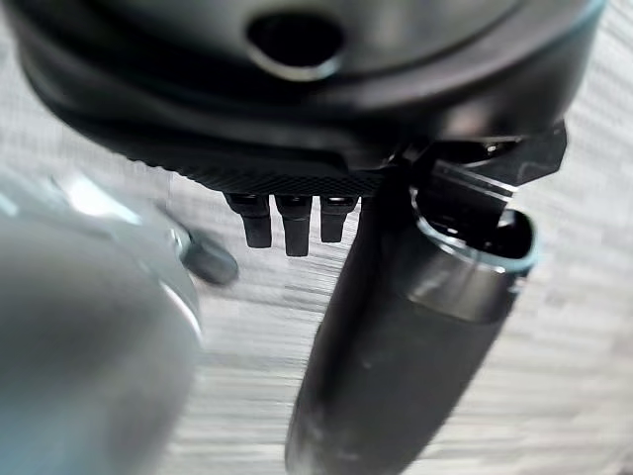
The depth of point (377, 339) is 71 mm.
Of point (429, 359) and point (221, 308), nearest the camera position is point (429, 359).
Looking at point (372, 228) and point (268, 328), what sits nearer the lens is point (372, 228).
The distance from the camera to point (389, 385) comes out to 75 mm.
Point (463, 187) is at a depth of 65 mm.
The real-world distance between point (389, 385) and point (268, 328) is approximately 545 mm.
